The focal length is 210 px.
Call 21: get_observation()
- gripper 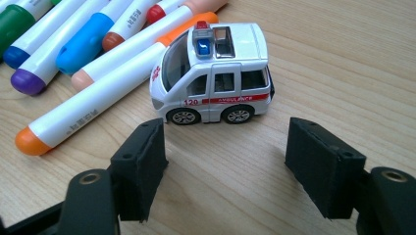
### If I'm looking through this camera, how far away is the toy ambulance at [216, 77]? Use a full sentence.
The estimated depth of the toy ambulance at [216, 77] from the camera is 10 centimeters.

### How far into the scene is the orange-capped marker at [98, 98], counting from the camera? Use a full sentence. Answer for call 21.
The depth of the orange-capped marker at [98, 98] is 12 centimeters.

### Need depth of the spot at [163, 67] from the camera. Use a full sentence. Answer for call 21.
The distance between the camera and the spot at [163, 67] comes out to 11 centimeters.

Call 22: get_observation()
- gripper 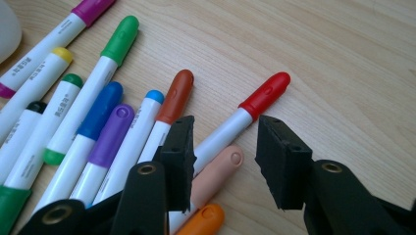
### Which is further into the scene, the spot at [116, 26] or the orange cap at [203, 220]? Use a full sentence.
Of the spot at [116, 26] and the orange cap at [203, 220], the more distant from the viewpoint is the spot at [116, 26].

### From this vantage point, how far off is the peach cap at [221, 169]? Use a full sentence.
Looking through the camera, the peach cap at [221, 169] is about 15 centimeters away.

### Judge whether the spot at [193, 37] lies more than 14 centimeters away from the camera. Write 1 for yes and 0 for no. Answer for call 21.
0

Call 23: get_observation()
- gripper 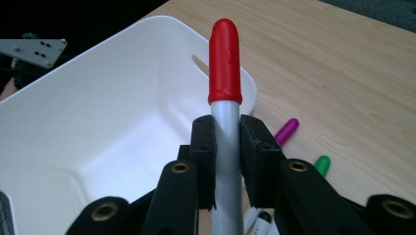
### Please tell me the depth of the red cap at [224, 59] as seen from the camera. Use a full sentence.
The distance between the camera and the red cap at [224, 59] comes out to 11 centimeters.

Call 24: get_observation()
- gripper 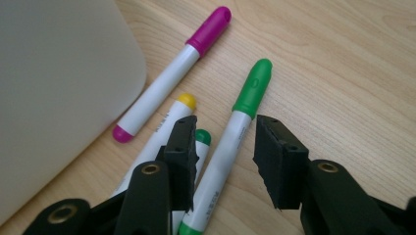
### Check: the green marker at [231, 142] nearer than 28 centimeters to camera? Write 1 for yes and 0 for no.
1

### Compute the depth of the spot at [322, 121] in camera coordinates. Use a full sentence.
The spot at [322, 121] has a depth from the camera of 15 centimeters.

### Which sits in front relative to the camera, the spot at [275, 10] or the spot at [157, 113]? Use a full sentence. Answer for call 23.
Of the spot at [275, 10] and the spot at [157, 113], the shallower in depth is the spot at [157, 113].

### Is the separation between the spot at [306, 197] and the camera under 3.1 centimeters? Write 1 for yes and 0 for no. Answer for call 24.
0

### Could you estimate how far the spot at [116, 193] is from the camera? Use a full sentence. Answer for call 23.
The distance between the lens and the spot at [116, 193] is 29 centimeters.

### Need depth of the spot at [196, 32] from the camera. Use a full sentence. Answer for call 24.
Looking through the camera, the spot at [196, 32] is about 17 centimeters away.

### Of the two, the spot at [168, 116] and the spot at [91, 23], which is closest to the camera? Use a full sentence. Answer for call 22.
Looking at the spot at [168, 116] and the spot at [91, 23], what sits nearer the lens is the spot at [168, 116].

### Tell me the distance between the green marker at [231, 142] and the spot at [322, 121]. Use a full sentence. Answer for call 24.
The real-world distance between the green marker at [231, 142] and the spot at [322, 121] is approximately 7 centimeters.

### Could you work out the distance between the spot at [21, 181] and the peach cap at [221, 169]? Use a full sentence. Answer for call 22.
Going straight from the spot at [21, 181] to the peach cap at [221, 169] covers 14 centimeters.

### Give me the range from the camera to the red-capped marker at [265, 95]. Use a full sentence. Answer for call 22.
Seen from the camera, the red-capped marker at [265, 95] lies at a depth of 16 centimeters.

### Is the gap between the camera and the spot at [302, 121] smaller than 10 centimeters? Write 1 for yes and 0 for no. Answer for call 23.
0

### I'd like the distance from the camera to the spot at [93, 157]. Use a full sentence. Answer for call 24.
The camera is separated from the spot at [93, 157] by 16 centimeters.

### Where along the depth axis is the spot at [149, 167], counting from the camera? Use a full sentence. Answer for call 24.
Seen from the camera, the spot at [149, 167] lies at a depth of 7 centimeters.

